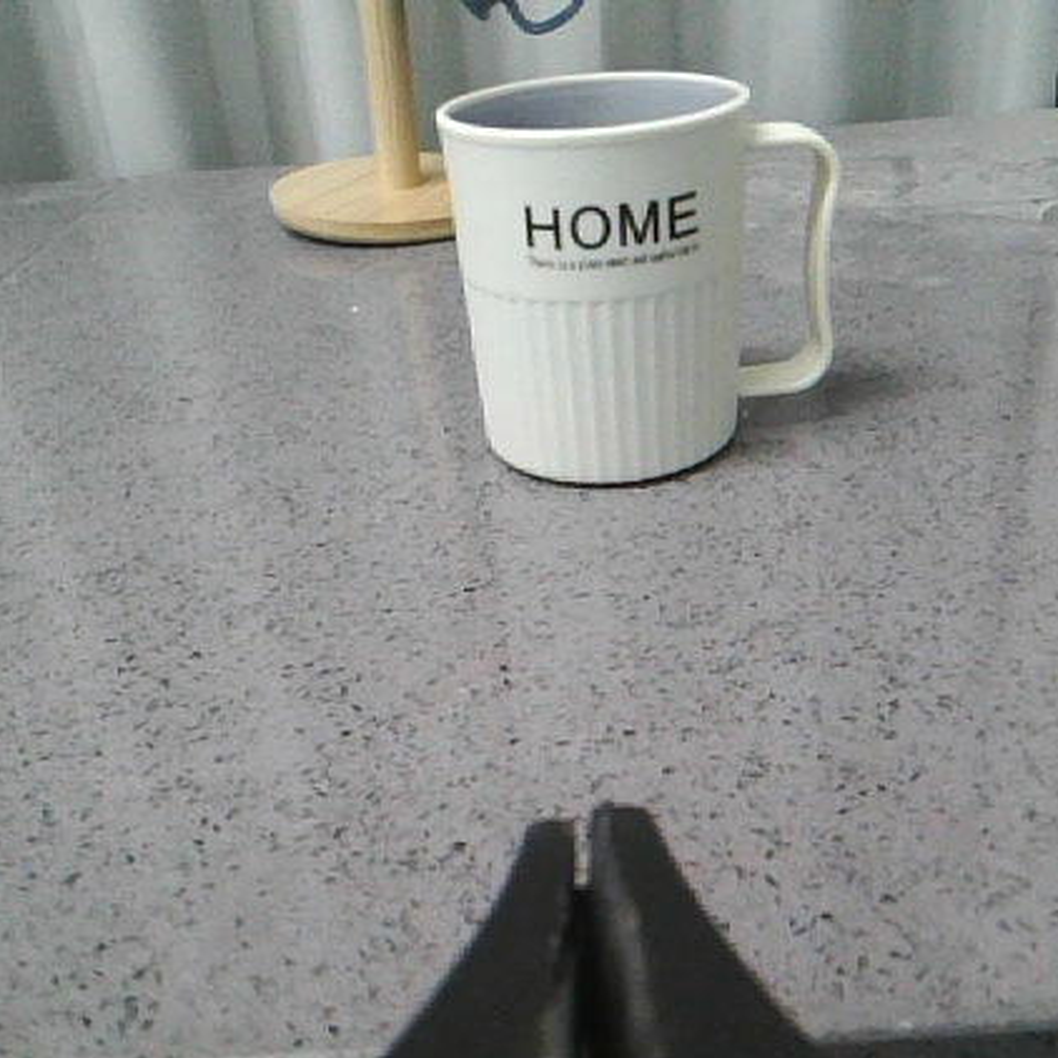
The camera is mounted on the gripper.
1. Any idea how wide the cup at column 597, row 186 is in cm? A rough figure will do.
10
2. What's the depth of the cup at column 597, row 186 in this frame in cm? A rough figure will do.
30
